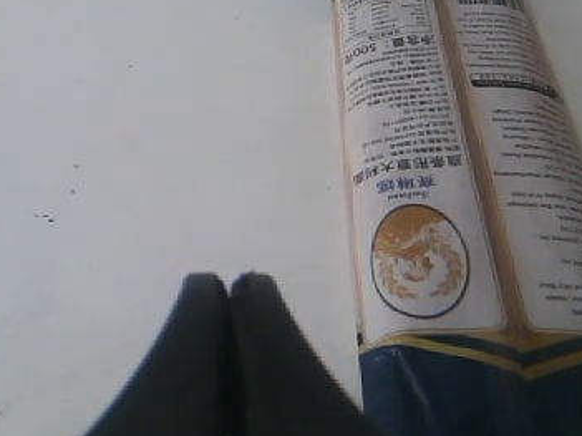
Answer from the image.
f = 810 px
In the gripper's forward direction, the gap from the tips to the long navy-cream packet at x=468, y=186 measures 14.2 cm.
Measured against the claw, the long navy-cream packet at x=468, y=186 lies right.
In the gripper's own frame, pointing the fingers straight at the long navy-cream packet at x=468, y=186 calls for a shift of 8.1 cm to the right and 4.4 cm down.
